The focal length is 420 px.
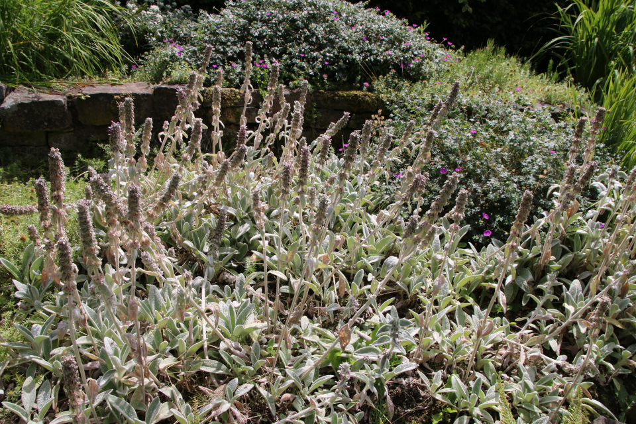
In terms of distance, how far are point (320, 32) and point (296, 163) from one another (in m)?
3.41

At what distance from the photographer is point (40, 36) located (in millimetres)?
5016

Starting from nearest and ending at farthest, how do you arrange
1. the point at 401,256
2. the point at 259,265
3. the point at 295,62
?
the point at 401,256 → the point at 259,265 → the point at 295,62

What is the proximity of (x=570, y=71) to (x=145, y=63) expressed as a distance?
7.23 metres

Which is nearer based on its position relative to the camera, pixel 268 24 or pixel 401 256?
pixel 401 256

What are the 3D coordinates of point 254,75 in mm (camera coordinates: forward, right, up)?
(5090, -773, 1653)

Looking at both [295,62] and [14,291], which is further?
[295,62]

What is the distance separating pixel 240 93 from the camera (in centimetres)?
489

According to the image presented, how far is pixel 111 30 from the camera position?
19.7ft

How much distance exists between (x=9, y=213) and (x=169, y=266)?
772 millimetres

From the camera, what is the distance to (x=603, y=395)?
2521 mm

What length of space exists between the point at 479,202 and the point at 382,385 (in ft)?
6.32

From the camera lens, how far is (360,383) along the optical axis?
7.44ft

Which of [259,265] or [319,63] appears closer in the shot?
[259,265]

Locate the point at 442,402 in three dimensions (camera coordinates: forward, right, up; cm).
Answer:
(229, 68, -104)

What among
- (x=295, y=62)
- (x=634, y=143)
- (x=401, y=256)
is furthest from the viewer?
(x=295, y=62)

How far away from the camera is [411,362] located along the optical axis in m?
2.34

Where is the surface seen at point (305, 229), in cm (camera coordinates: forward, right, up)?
(268, -8, -11)

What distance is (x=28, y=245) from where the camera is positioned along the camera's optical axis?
2.61m

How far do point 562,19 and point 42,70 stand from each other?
8242mm

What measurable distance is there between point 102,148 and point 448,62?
5056mm

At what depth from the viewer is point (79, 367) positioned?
5.58ft

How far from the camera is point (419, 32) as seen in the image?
7.62m
